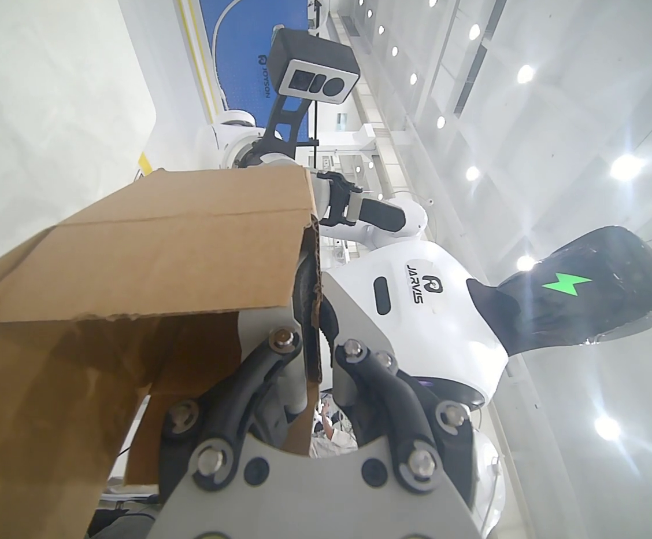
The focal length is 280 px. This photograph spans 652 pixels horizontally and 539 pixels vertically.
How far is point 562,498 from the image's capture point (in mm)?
3306

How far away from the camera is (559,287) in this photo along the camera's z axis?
0.432 metres

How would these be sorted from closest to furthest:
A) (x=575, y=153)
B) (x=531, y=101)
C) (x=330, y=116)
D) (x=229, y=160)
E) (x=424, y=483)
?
(x=424, y=483) < (x=229, y=160) < (x=575, y=153) < (x=531, y=101) < (x=330, y=116)

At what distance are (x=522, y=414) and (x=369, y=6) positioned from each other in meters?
8.828

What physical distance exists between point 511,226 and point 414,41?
4.180 meters

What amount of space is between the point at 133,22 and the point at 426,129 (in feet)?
17.849

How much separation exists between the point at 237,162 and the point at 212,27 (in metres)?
3.050

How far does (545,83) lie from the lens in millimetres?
3494

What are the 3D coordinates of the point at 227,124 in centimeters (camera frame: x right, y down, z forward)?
(-12.2, -17.9, 33.9)

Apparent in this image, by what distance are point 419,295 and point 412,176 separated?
6.156 m

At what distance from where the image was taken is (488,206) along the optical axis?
4.493 m

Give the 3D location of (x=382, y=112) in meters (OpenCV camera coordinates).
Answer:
(1.315, -3.666, 6.479)

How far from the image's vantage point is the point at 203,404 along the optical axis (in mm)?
72

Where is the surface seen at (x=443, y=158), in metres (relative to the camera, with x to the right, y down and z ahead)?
(2.251, -2.112, 5.331)

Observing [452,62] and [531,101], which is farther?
[452,62]

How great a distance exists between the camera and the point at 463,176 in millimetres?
4971

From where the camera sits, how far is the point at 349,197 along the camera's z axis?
24.3 cm

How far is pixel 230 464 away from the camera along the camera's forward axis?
2.18 inches

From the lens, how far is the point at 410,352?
1.300 ft

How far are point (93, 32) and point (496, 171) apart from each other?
5.068 metres

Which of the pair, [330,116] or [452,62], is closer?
[452,62]

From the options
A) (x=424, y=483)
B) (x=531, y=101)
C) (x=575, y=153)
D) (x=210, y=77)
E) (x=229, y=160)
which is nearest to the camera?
(x=424, y=483)

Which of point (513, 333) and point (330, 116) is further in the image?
point (330, 116)
